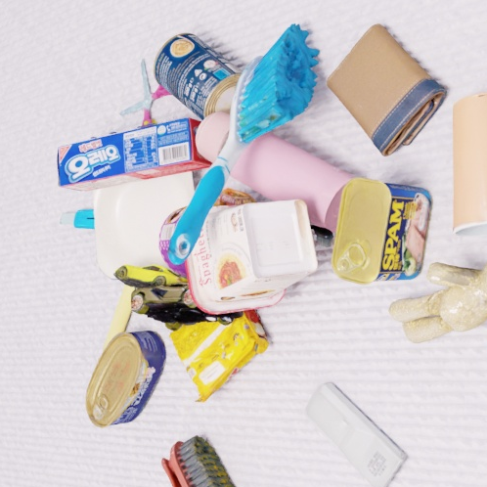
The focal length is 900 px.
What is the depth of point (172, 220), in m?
1.00
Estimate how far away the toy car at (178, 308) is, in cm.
104.3
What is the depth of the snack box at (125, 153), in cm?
111.4
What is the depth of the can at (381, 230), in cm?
89.1
